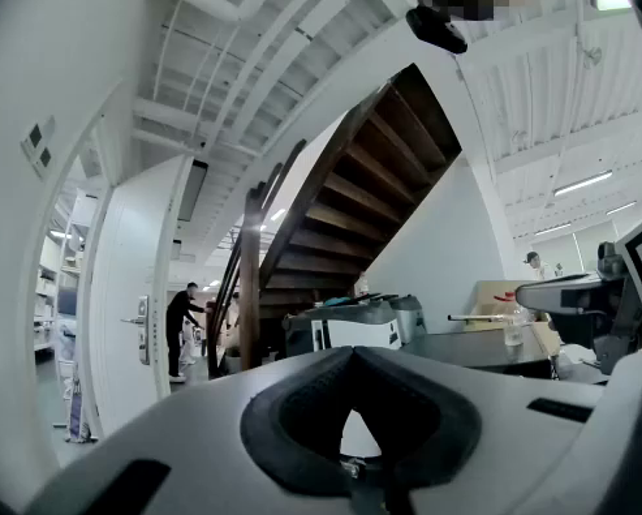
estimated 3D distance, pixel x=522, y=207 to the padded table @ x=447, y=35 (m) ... Not in frame
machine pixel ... x=354, y=331
